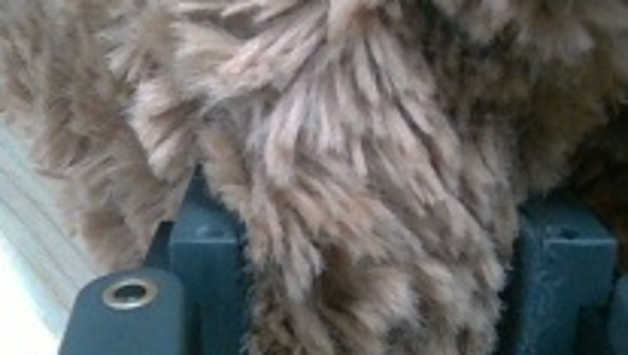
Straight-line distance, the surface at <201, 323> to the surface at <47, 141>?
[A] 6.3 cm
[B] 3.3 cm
A
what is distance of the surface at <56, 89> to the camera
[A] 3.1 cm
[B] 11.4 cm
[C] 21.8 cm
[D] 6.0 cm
B
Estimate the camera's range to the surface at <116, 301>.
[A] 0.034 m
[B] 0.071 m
B
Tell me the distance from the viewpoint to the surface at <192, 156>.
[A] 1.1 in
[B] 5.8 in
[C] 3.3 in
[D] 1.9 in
C
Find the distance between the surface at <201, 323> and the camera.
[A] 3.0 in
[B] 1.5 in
A
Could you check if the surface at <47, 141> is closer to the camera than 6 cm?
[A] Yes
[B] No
B
